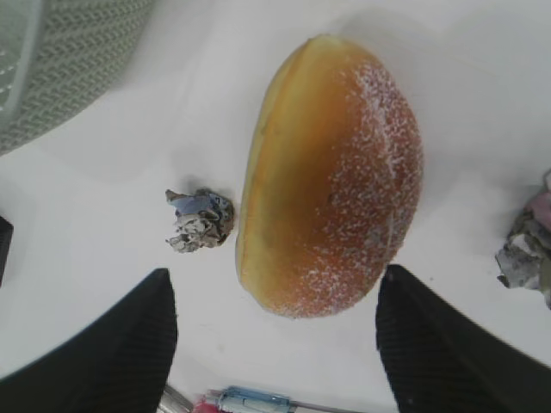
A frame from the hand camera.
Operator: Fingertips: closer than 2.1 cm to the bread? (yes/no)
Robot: no
